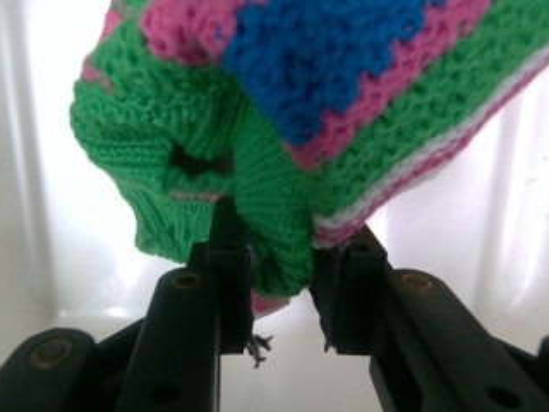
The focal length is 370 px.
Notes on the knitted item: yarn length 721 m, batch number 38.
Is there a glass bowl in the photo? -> No, there isn't.
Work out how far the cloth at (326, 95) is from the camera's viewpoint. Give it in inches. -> Roughly 2.4 in.
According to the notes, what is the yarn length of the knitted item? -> The yarn length of the knitted item is 721 m.
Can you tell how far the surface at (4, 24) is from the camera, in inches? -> 5.5 in.
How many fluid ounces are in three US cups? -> There are 24 US fluid ounces in three US cups.
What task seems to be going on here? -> The gripper seems to be grasping or handling a colourful knitted item over a white surface.
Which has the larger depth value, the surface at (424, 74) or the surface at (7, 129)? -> The surface at (7, 129) is farther.
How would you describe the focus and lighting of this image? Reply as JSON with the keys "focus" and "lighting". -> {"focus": "slightly soft", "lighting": "bright background with dark foreground"}
